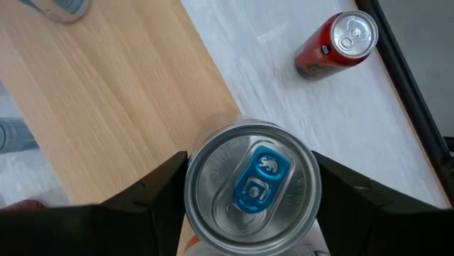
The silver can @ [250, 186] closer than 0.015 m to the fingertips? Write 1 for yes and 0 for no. 0
